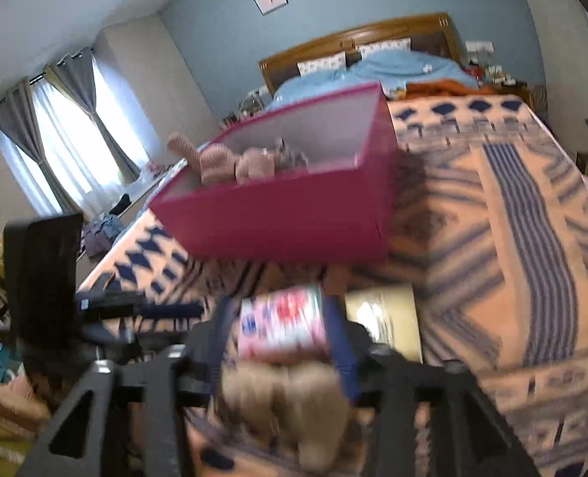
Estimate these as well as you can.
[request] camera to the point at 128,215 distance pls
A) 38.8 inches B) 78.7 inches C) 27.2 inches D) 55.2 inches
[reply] B)
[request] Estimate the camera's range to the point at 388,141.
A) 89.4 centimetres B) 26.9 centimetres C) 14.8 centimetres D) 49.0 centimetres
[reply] B)
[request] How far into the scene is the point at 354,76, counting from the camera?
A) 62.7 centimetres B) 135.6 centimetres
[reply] B)
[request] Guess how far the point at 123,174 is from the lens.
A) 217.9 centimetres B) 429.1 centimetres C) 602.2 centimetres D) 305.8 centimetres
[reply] A)
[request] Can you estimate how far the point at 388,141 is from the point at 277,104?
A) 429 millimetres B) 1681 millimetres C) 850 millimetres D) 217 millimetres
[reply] B)
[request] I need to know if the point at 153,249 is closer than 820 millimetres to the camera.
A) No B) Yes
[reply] B)
